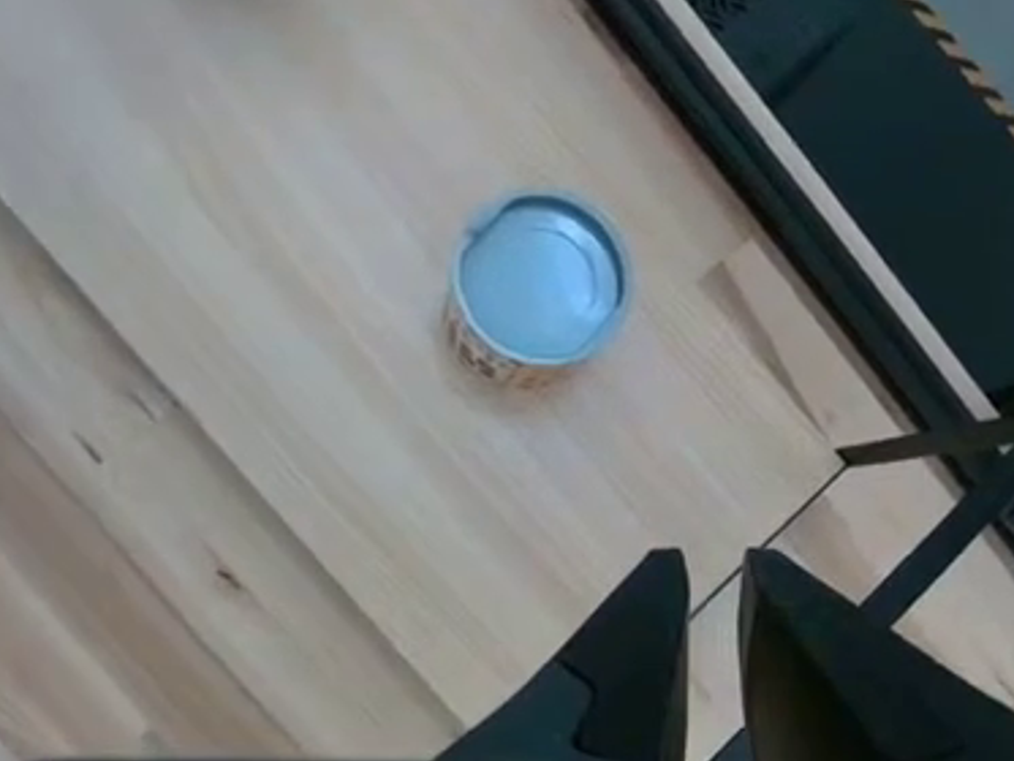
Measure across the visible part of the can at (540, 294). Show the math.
Actual span ≈ 6.2 cm
Edge pixels: (458, 253), (613, 331)
Span in the image = √((613 − 458)² + (331 − 253)²) = 174 px
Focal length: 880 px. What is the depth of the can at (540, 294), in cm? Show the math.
Depth = focal length × actual span ÷ span in the image = 880 × 6.2 ÷ 174 = 31.4 cm
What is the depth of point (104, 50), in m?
0.340
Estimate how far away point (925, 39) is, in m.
1.470
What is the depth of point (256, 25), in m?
0.358
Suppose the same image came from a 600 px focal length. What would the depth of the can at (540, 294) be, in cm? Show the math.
Depth = focal length × actual span ÷ span in the image = 600 × 6.2 ÷ 174 = 21.4 cm
